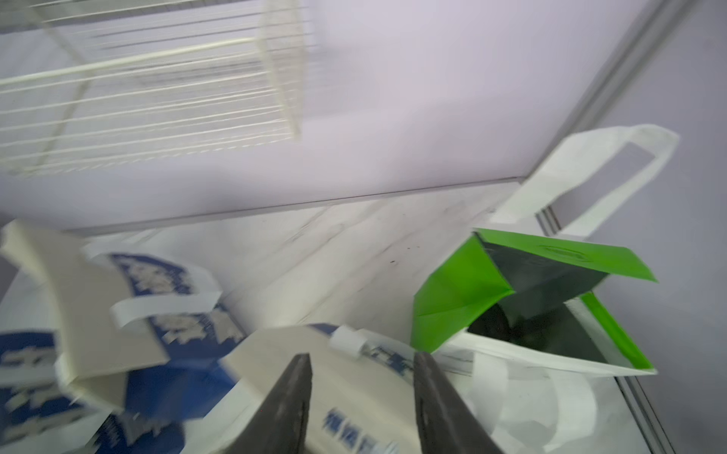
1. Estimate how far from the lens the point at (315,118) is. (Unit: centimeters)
roughly 41.3 cm
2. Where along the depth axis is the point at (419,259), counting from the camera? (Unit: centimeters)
roughly 49.2 cm
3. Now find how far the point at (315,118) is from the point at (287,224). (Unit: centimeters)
roughly 22.7 cm
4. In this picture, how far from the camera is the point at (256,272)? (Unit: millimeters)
roughly 503 mm
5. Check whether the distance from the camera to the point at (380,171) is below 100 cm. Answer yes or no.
yes
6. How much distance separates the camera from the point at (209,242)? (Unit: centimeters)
roughly 54.4 cm
